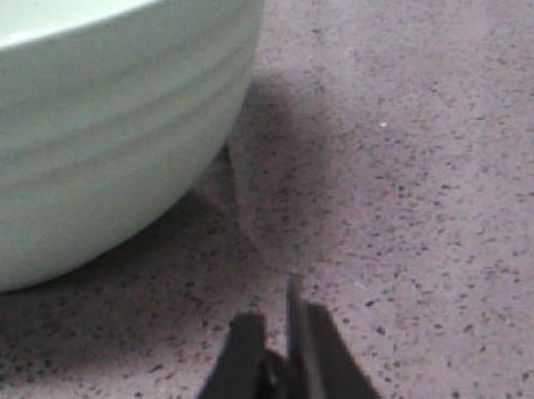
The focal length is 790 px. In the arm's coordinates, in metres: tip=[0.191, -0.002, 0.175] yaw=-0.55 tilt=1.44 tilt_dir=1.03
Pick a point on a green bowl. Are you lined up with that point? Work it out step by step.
Green bowl: at (3, 96)
Going straight down, the gripper lands: below the picture
Gap right in the picture ≈ -0.054 m
Gap up in the picture ≈ 0.058 m
Picture right, in the arm's axes = (cos(yaw), sin(yaw)) = (cos(-0.55), sin(-0.55)) = (0.853, -0.523)
Picture up, in the arm's axes = (-sin(yaw), cos(yaw)) = (0.523, 0.853)
Move = gap right · picture right + gap up · picture up = -0.054 · (0.853, -0.523) + 0.058 · (0.523, 0.853) = (-0.016, 0.078) m
Goal = tip + move = (0.191, -0.002) + (-0.016, 0.078) = (0.175, 0.076) m
Length of the move = √((-0.016)² + 0.078²) = 0.080 m
Lined up (within 0.02 m)? 0.080 ≥ 0.02, so no
